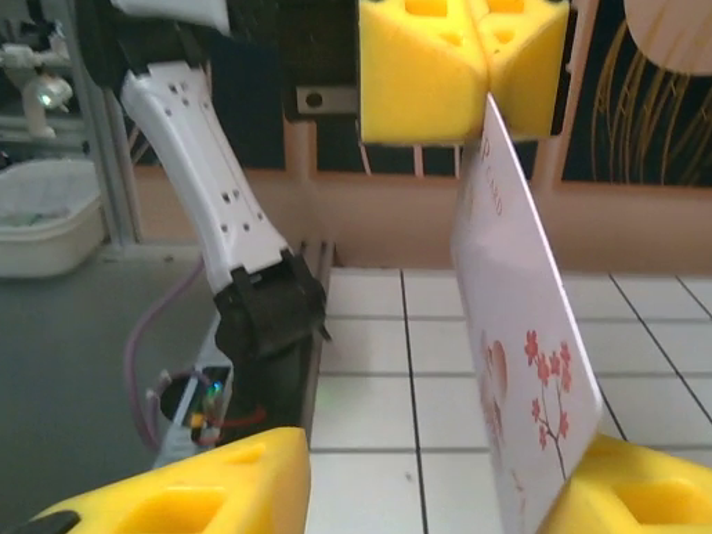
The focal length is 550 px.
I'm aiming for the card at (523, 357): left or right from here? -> Should be right.
